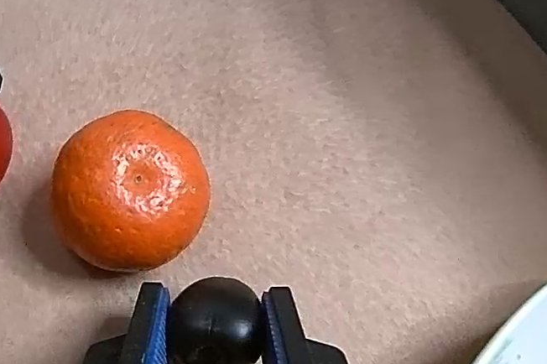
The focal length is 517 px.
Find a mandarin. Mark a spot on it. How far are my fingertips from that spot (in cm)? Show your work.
Where the fingertips would meet: pixel (212, 313), depth ≈ 12.9 cm
Mandarin: pixel (130, 191), depth ≈ 11.8 cm
Ahead = object depth − fingertip depth = 11.8 − 12.9 = -1.1 cm
Right of the fingertips ≈ -1.9 cm
Down from the fingertips ≈ -3.2 cm
Total distance = √(ahead² + right² + down²) = √((-1.1)² + (-1.9)² + (-3.2)²) = 3.9 cm
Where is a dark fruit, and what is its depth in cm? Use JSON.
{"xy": [214, 327], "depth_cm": 11.1}
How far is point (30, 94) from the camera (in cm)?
16.1
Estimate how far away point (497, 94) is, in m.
0.176
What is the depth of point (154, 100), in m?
0.163
